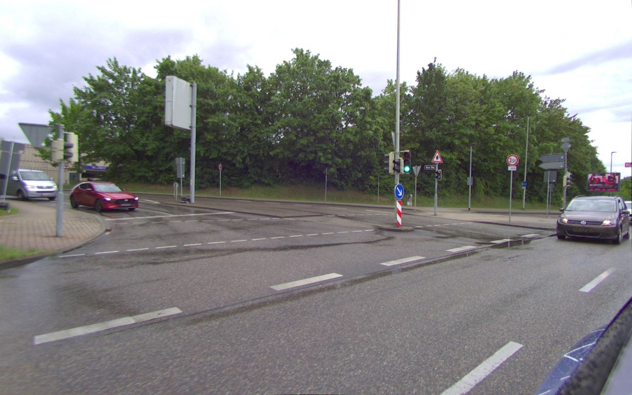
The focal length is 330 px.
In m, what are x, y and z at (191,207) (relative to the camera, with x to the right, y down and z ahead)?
(-7.28, 0.82, 19.75)

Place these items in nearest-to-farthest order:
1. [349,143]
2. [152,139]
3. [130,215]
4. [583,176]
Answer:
[130,215] → [349,143] → [152,139] → [583,176]

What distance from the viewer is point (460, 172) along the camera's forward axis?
3827 centimetres

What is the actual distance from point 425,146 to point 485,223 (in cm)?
2178

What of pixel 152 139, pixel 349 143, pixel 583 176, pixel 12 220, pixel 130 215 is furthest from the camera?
pixel 583 176

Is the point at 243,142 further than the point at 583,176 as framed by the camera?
No

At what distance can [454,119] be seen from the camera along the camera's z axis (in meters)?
40.4

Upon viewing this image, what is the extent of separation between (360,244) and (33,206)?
16062mm

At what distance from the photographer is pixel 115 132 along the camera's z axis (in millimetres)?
34233

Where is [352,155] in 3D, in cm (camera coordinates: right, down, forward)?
(453, -408, 3650)

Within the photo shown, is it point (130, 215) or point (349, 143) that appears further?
point (349, 143)

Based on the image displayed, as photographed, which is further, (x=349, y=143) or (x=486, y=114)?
(x=486, y=114)

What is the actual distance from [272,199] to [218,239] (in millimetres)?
18657

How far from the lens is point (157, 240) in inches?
372

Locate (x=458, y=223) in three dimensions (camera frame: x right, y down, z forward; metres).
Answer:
(7.11, 1.39, 15.86)

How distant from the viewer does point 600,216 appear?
36.3 ft

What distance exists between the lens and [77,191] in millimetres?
17685

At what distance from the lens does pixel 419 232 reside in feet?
39.8

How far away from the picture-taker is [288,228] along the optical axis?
1240 cm

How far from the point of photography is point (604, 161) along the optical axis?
61.6 m

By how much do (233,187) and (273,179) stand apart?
14.2 ft

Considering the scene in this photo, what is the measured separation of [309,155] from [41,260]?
88.3ft

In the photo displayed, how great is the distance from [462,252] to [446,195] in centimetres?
3202
